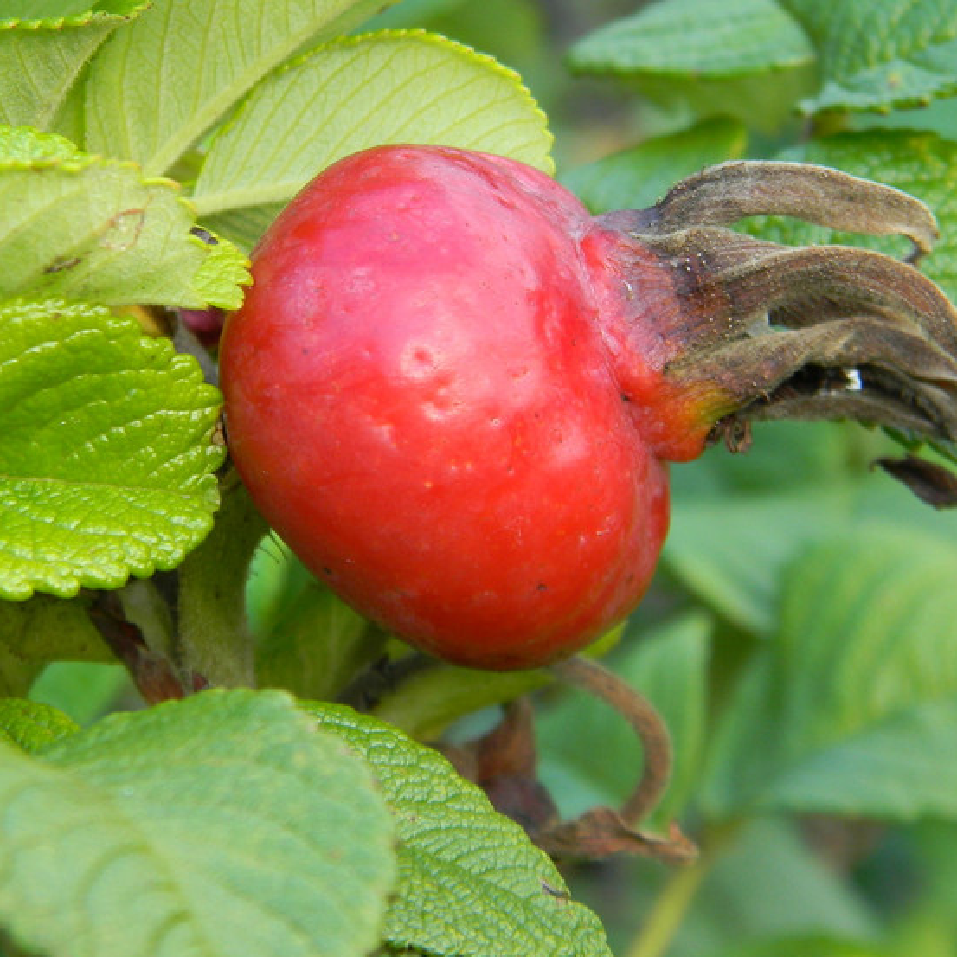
Q: Estimate how far from the lens the red rose hip fruit is. Round it.
A: 13 cm
